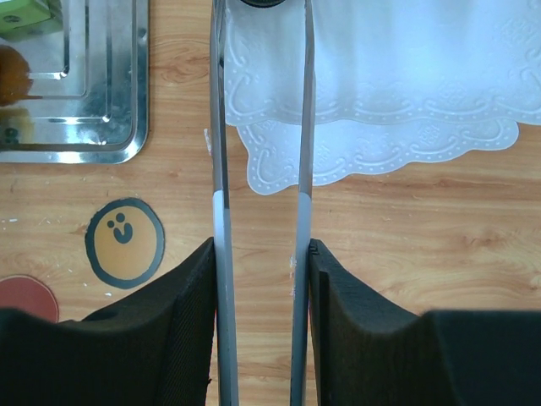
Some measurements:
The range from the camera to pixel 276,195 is 35.8 cm.
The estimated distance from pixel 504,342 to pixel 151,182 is 36.5 cm.
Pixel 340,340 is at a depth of 6.7 cm.
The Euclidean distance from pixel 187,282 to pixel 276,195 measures 26.4 cm.
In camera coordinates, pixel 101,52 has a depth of 36.3 cm.
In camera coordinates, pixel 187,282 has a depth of 9.7 cm.
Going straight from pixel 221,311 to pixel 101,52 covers 33.7 cm.
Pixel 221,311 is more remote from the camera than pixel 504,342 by 9.5 cm.
